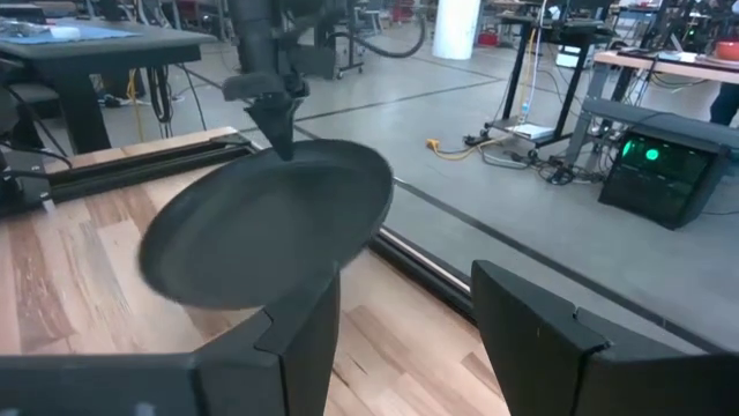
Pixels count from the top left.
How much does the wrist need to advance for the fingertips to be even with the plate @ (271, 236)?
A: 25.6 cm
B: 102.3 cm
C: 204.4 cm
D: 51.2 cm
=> A
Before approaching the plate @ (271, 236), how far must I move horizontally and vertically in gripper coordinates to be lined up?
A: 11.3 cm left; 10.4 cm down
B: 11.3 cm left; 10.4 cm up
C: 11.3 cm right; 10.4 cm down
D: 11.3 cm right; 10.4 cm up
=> A
